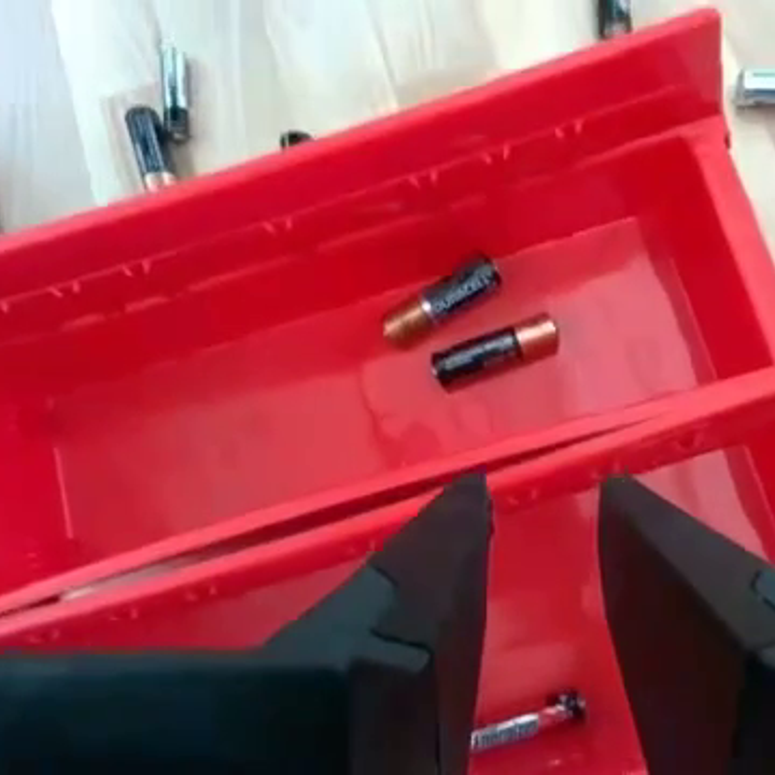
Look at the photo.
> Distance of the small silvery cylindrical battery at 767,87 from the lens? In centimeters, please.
approximately 28.1 centimetres
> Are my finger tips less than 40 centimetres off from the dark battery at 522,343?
yes
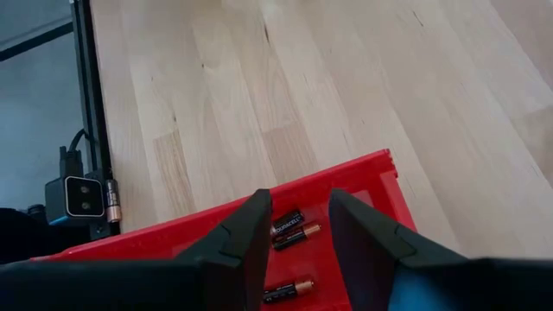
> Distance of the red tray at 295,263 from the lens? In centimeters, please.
approximately 27.3 centimetres
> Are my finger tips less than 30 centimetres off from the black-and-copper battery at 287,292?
yes
